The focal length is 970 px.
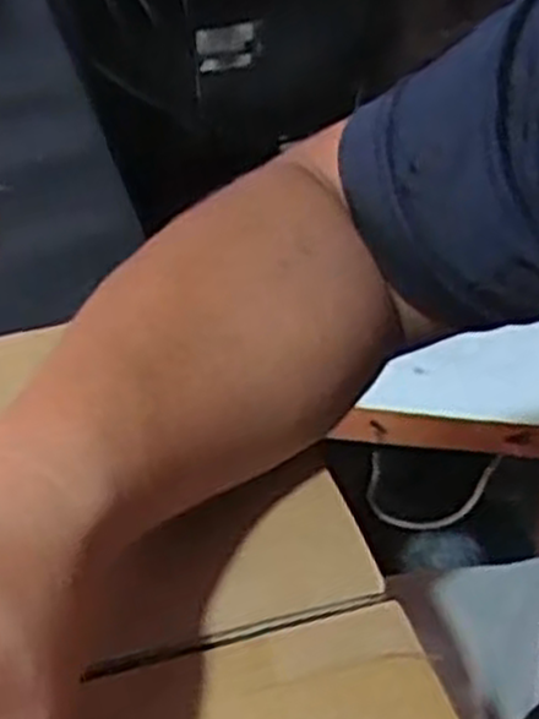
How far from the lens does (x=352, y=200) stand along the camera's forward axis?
1.262 ft

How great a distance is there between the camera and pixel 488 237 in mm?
358

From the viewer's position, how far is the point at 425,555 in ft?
4.068

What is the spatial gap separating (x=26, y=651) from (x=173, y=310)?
0.140m

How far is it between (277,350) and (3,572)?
14.2cm

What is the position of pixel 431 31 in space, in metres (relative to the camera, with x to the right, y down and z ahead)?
(0.167, -0.342, 1.059)

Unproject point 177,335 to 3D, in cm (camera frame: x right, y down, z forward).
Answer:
(-3.0, -0.8, 31.4)

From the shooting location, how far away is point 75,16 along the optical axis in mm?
713

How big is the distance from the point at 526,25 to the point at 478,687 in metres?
0.355

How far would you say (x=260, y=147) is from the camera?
97.8 centimetres

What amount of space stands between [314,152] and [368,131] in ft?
0.086

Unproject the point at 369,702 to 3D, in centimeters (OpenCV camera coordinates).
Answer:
(3.2, 11.1, 31.4)

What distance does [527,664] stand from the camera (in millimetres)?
530

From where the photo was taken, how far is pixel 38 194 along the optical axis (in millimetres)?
482

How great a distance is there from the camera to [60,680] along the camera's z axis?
0.221 meters

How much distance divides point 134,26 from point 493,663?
20.99 inches

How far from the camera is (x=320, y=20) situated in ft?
3.160

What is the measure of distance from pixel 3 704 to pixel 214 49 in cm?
79.8
